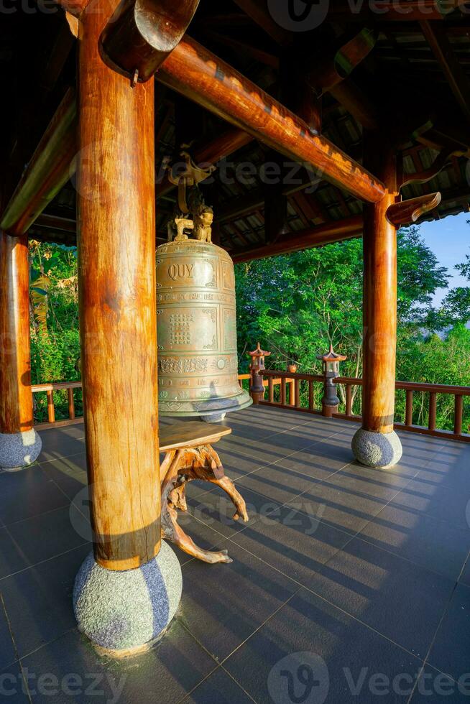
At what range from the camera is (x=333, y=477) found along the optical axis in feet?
11.3

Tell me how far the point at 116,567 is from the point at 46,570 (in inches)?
38.1

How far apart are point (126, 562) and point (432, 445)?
4.22 m

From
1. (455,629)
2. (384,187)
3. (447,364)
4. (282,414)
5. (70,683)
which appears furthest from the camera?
(447,364)

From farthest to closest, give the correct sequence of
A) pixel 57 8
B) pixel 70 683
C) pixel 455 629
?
pixel 57 8, pixel 455 629, pixel 70 683

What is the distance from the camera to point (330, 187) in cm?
496

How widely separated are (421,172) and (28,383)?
16.9ft

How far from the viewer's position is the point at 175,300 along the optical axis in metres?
2.06

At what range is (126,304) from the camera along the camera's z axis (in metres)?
1.48

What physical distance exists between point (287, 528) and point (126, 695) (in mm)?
1489

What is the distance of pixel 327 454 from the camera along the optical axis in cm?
411

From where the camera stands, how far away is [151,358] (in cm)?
157

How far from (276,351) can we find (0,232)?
1137cm

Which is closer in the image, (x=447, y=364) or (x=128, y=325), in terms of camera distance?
(x=128, y=325)

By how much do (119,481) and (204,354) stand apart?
2.83ft

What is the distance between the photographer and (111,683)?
141 cm

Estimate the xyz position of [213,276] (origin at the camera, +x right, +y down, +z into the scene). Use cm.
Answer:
(-14, -49, 209)

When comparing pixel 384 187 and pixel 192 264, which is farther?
pixel 384 187

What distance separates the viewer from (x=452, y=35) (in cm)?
237

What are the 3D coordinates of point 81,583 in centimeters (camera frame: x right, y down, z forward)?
(-79, 119, 164)

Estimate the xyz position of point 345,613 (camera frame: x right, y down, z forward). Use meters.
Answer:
(0.61, 1.44, 1.76)

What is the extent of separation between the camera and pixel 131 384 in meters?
1.50
